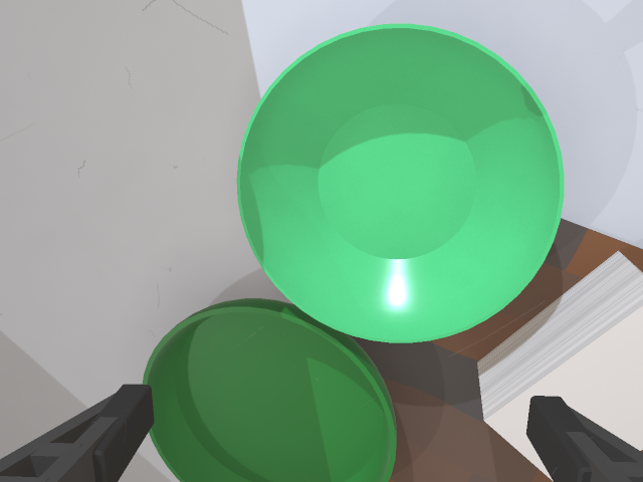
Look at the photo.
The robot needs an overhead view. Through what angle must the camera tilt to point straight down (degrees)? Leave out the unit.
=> 23
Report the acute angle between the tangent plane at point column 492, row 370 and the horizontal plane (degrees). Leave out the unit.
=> 90
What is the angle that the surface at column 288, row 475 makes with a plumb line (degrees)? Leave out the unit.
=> 90
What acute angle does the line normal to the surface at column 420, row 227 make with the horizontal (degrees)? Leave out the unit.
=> 90
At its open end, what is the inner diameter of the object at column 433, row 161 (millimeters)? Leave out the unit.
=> 118
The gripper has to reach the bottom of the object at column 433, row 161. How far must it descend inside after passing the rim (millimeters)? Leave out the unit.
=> 26
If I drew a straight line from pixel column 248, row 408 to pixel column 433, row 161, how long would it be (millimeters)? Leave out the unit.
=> 163
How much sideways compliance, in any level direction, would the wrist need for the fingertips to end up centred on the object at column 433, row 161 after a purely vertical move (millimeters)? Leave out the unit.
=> 24
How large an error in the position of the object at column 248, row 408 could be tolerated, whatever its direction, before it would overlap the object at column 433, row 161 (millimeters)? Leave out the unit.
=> 10
